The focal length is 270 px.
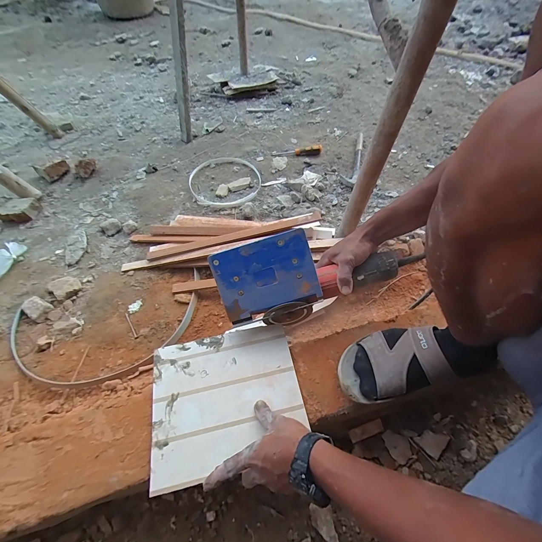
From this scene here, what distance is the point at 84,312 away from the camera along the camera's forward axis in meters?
0.70

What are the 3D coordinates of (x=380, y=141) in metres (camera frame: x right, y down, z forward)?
(0.198, -0.236, 0.489)

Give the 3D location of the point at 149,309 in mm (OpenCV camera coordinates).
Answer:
(-313, 99, 693)

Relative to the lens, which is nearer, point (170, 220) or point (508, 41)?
point (170, 220)

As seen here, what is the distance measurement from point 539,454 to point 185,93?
1.25 metres

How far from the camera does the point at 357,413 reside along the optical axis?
529 millimetres

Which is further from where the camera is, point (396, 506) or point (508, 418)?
point (508, 418)

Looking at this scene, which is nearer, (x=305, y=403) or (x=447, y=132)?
(x=305, y=403)

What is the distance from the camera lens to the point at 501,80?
139.1 cm

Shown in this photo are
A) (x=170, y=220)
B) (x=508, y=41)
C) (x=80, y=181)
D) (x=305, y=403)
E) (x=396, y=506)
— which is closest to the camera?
(x=396, y=506)

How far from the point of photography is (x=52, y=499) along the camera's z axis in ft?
1.31

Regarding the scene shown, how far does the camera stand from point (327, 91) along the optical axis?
1375 millimetres

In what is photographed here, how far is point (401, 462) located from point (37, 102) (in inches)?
79.79

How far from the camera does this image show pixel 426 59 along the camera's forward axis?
0.39 m

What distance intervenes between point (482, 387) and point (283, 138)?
3.448 ft

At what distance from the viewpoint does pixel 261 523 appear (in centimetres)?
46.3

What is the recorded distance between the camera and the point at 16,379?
1.990 feet

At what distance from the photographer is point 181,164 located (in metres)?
1.04

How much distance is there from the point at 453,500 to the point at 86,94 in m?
1.96

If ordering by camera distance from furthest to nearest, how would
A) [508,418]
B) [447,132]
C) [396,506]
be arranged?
1. [447,132]
2. [508,418]
3. [396,506]

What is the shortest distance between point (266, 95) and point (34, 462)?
5.078 feet

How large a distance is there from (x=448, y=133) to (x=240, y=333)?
1.25 metres

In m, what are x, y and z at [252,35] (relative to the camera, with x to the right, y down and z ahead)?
(-0.121, -1.579, 1.801)
